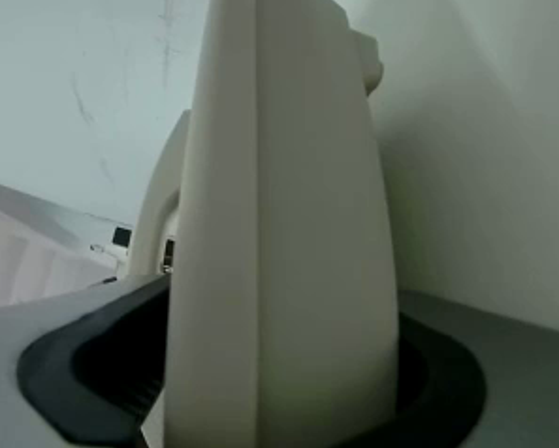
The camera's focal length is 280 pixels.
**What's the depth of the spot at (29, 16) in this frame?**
21.5 cm

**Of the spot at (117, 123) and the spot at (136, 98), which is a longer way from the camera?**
the spot at (117, 123)

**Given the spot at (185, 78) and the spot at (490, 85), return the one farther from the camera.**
the spot at (185, 78)

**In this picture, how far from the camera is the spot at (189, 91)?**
36.2 cm

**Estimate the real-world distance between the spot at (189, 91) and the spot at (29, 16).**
25.3 cm

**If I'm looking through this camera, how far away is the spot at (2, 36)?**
24.1 cm

